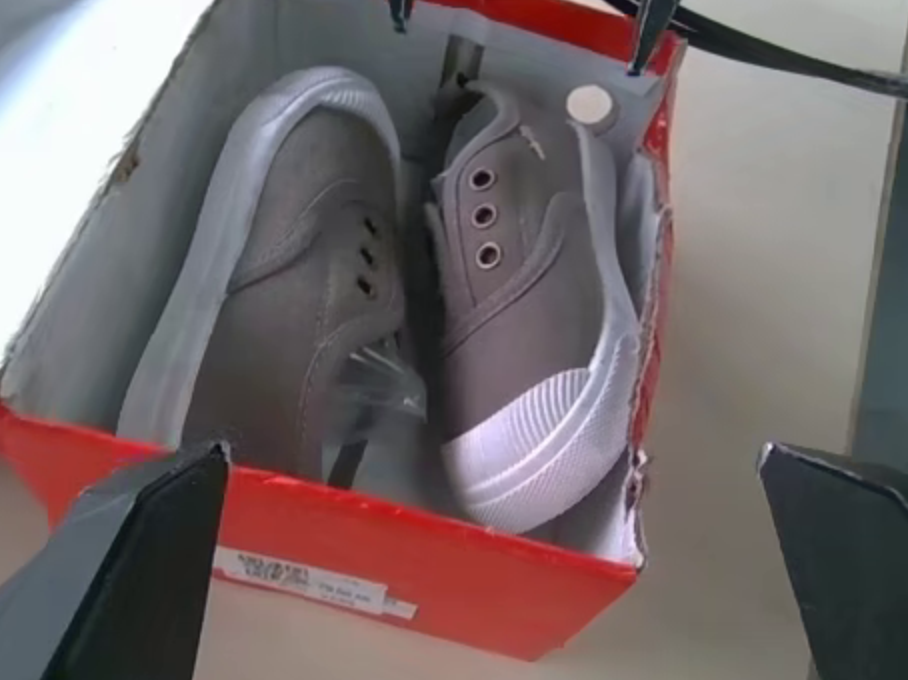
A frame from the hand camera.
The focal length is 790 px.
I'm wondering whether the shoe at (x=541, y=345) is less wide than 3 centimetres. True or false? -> False
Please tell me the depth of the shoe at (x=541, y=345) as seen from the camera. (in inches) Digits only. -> 7.5
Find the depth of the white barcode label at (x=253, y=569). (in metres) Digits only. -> 0.198
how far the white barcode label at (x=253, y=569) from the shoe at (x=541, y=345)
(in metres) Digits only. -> 0.091
